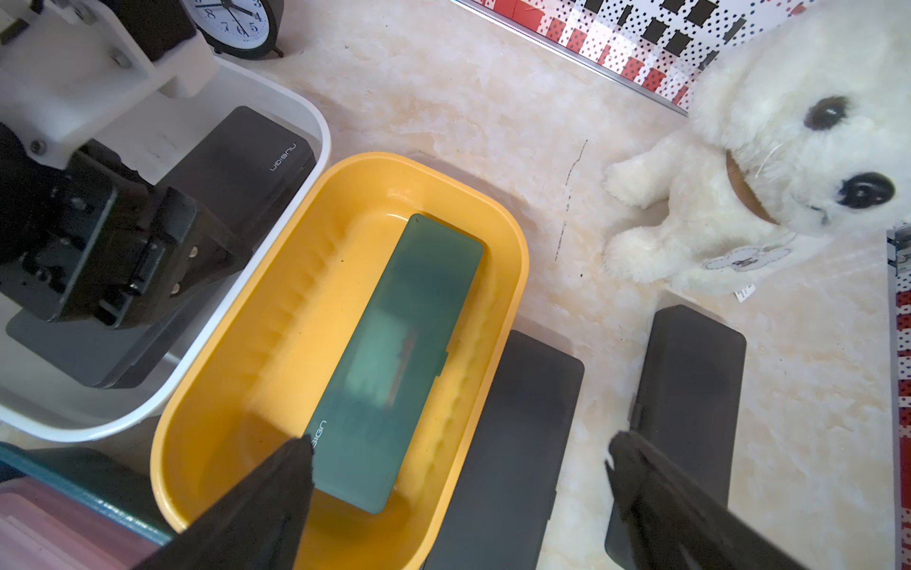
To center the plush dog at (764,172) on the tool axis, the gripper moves 6.9in right and 2.3in up.
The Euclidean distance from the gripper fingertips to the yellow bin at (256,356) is 7.7in.
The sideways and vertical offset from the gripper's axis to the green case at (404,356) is 1.6in left and 2.6in down.
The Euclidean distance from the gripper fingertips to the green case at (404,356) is 5.8in.
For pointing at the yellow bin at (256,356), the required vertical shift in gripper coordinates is down.
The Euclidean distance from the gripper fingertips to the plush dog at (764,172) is 8.9in.
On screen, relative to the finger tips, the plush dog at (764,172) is higher.
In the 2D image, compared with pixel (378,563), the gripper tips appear higher.
